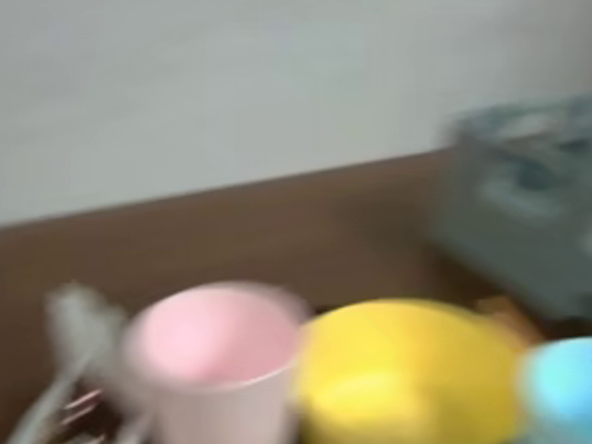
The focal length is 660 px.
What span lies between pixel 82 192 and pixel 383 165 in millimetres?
323

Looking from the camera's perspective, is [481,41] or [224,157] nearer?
[224,157]

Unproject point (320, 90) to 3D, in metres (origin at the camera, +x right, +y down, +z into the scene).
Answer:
(0.023, -0.134, 0.692)

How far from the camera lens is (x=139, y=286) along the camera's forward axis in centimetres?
49.8

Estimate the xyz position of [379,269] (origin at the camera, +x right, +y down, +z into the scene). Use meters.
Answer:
(0.064, 0.038, 0.527)

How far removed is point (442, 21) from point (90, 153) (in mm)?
393

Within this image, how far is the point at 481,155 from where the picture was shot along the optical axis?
0.522 metres

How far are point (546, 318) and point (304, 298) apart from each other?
16.8cm

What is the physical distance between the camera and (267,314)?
318 mm

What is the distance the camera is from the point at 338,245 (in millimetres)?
566

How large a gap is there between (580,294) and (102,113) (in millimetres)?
420

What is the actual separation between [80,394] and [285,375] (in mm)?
90

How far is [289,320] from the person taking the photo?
305 millimetres

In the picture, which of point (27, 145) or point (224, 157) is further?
point (224, 157)

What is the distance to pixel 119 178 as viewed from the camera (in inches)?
24.74

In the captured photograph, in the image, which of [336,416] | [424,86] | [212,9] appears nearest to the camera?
[336,416]

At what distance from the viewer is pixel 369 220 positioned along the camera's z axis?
24.02 inches

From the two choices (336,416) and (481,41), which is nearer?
(336,416)

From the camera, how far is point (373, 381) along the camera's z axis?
1.270 feet

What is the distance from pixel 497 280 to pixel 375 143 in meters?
0.274

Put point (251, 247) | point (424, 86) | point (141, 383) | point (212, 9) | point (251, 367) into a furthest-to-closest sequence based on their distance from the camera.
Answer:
point (424, 86)
point (212, 9)
point (251, 247)
point (251, 367)
point (141, 383)

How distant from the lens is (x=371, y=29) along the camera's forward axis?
2.265 feet

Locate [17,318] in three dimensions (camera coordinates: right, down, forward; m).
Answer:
(-0.199, 0.069, 0.453)
